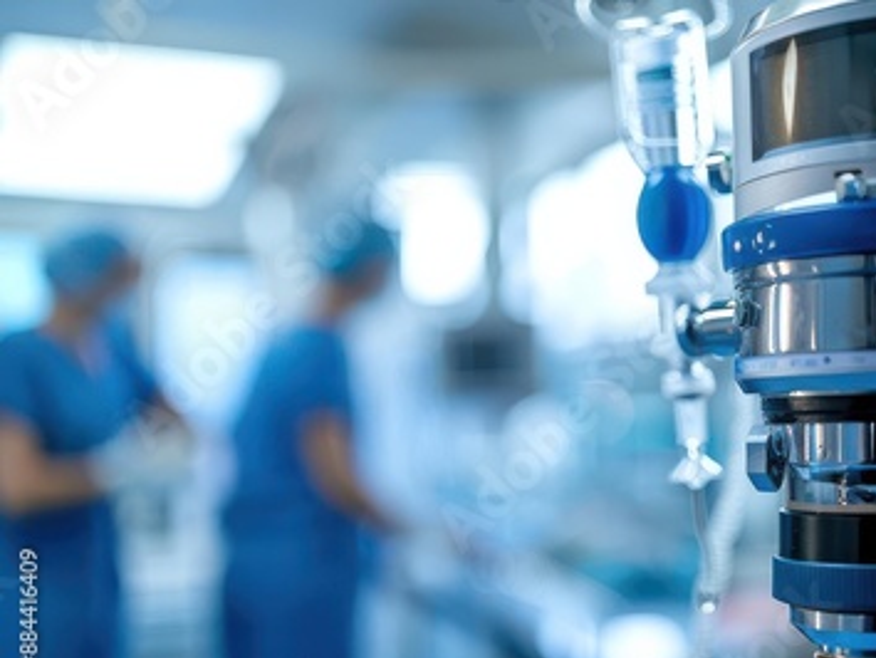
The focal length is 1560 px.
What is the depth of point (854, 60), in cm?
224.7
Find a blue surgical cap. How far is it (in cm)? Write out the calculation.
Position in the image: (82, 258)
Endpoints: (48, 275), (124, 241)
Size in the image = √((124 - 48)² + (275 - 241)²) = 83 px
Physical size ≈ 21.0 cm
Depth = focal length · physical size / size in the image = 1560 · 21.0 / 83 = 394.7 cm
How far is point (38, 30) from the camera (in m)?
3.407
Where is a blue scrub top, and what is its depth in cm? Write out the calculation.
Position in the image: (280, 431)
Endpoints: (266, 533), (310, 327)
Size in the image = √((310 - 266)² + (533 - 327)²) = 211 px
Physical size ≈ 60.1 cm
Depth = focal length · physical size / size in the image = 1560 · 60.1 / 211 = 444.3 cm
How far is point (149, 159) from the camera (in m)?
5.630
